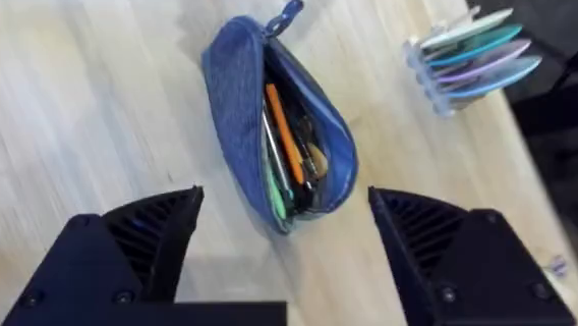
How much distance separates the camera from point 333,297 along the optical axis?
0.443 metres

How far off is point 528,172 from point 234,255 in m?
0.488

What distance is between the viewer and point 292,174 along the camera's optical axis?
416 millimetres

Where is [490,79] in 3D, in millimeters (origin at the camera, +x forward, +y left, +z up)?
(475, -255, 105)

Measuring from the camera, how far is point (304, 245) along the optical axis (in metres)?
0.441

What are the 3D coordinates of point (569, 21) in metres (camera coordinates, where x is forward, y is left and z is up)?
(2.282, -1.695, 0.854)

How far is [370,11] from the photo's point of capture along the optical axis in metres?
0.531

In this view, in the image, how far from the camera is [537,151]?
1.941 meters

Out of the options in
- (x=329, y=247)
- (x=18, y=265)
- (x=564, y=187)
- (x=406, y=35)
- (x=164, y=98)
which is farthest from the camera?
(x=564, y=187)

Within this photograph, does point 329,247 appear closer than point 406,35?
Yes

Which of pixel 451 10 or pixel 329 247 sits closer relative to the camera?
pixel 329 247

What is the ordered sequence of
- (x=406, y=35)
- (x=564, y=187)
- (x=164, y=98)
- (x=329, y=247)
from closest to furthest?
(x=164, y=98) < (x=329, y=247) < (x=406, y=35) < (x=564, y=187)

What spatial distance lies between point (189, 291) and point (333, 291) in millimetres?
168

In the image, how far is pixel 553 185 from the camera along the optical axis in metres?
1.940

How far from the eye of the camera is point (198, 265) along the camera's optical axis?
1.296 ft

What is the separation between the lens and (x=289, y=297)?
425mm

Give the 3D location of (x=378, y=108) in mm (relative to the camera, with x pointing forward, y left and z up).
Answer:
(511, -121, 74)

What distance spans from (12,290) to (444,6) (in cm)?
66.2

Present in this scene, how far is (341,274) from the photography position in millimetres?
452

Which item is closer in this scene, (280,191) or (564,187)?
(280,191)

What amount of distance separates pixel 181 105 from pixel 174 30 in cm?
8.8

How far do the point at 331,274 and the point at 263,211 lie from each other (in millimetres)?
124

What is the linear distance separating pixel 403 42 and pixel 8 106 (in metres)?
0.491
